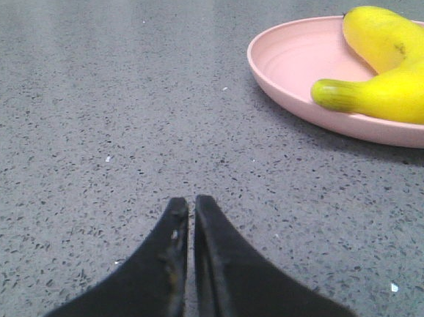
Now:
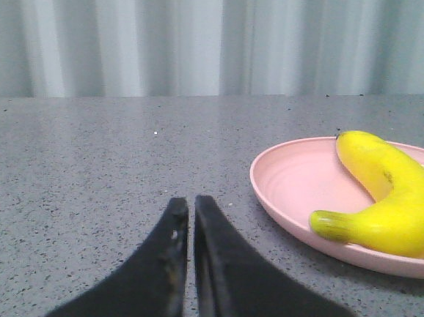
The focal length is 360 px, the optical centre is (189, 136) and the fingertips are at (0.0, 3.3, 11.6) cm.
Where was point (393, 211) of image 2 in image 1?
[404, 79]
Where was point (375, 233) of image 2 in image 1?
[383, 101]
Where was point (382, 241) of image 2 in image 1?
[389, 108]
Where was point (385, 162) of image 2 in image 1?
[397, 34]
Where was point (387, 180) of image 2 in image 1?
[399, 52]
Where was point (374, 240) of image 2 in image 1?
[380, 108]
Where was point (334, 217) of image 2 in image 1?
[339, 84]
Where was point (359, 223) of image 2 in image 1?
[366, 91]
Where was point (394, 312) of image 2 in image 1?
[395, 181]
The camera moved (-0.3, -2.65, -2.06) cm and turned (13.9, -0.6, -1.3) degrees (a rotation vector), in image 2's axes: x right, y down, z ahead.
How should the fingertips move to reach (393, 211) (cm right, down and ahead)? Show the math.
In image 1: (404, 79)
Lens distortion: small
Corrected for the turn = (404, 79) rotated by (-13.9, 0.6, 1.3) degrees = (408, 172)
Shift in y = 172 − 211 = -39 px
Pixels from centre = 172 − 136 = 36 px
Depth = (focal length × move down − pixels from centre × move ahead) / shift = (360 × (-2.65) − 36 × (-2.06)) / (-39) = (-954 − (-74.16)) / (-39) = -879.84 / (-39) = 22.6 cm
Right of the camera ≈ 12.6 cm
Down from the camera ≈ 4.6 cm
From the fingertips = (right, down, depth) − fingertips = (12.6, 4.6, 22.6) − (0.0, 3.3, 11.6) = (12.6, 1.3, 11.0) cm
Between the fingers? no
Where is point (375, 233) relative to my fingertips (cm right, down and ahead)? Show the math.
In image 1: (383, 101)
Lens distortion: small
Corrected for the turn = (383, 101) rotated by (-13.9, 0.6, 1.3) degrees = (389, 193)
Shift in y = 193 − 233 = -40 px
Pixels from centre = 193 − 136 = 57 px
Depth = (focal length × move down − pixels from centre × move ahead) / shift = (360 × (-2.65) − 57 × (-2.06)) / (-40) = (-954 − (-117.42)) / (-40) = -836.58 / (-40) = 20.9 cm
Right of the camera = (x − centre x) × depth / focal length = (375 − 189) × 20.9 / 360 = 10.8 cm
Down from the camera = (y − centre y) × depth / focal length = (233 − 136) × 20.9 / 360 = 5.6 cm
From the fingertips = (right, down, depth) − fingertips = (10.8, 5.6, 20.9) − (0.0, 3.3, 11.6) = (10.8, 2.3, 9.3) cm
Between the fingers? no
